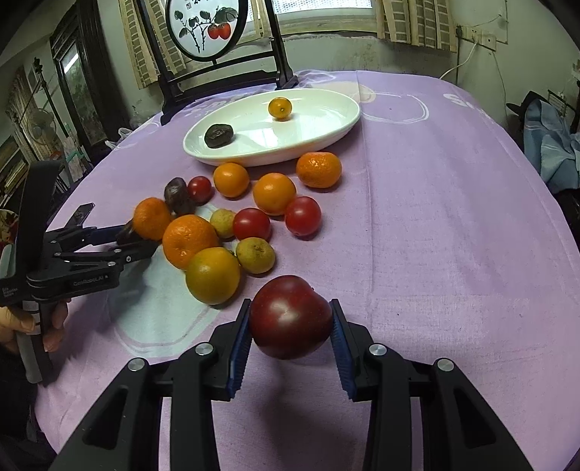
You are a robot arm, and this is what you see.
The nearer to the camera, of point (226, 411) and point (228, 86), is point (226, 411).
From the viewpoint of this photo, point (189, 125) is 42.4 centimetres away.
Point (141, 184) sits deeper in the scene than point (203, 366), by 24.4 centimetres.
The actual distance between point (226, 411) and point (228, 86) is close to 63.0 centimetres.
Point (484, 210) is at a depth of 16.5 centimetres.
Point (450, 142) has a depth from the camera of 23.8 centimetres.
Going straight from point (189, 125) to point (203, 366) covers 49.0 centimetres.
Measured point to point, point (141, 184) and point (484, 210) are 44.7 centimetres apart.
